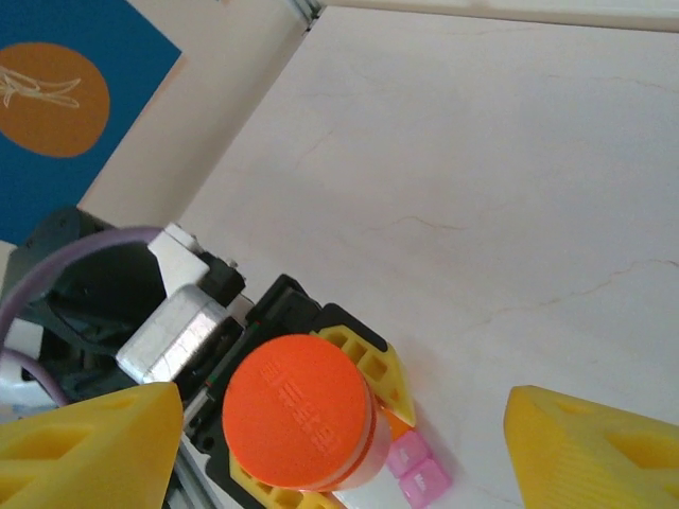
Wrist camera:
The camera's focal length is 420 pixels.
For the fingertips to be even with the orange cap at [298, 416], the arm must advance 3 cm.
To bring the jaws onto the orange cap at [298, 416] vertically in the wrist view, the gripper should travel 4 cm down.
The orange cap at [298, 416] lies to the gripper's left.
